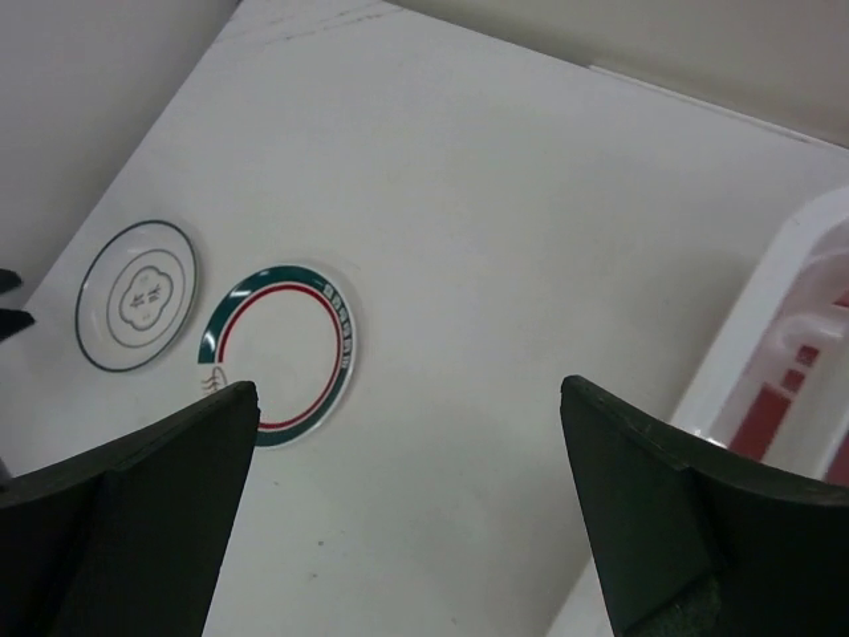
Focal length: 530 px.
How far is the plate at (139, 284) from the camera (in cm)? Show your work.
Actual span: about 18.3 cm
Edges: (100, 368), (172, 224)
Span in pixels = sqrt((172 - 100)^2 + (368 - 224)^2) = 161 px
Distance = focal length * actual span / span in pixels = 530 * 18.3 / 161 = 60.2 cm
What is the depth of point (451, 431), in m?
0.43
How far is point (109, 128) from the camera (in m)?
0.69
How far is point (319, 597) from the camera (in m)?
0.44
